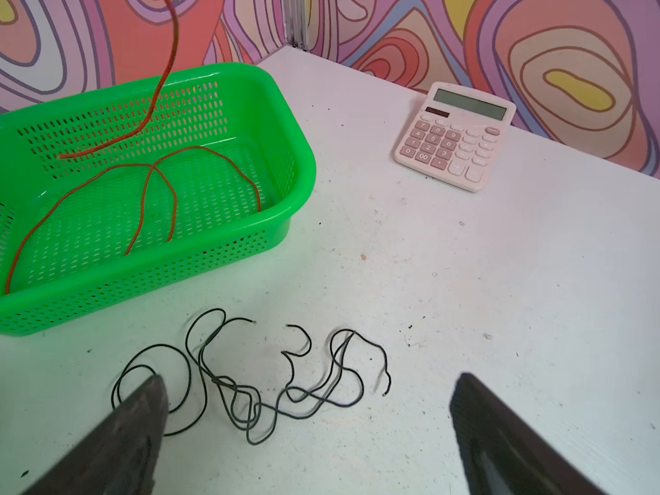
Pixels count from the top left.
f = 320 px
Dragging the calculator to the left in the image: toward the centre or away from the centre? toward the centre
Suppose a fan blew on the calculator from the side that faces away from the centre of the picture. Which way would it get pushed, left or right? left
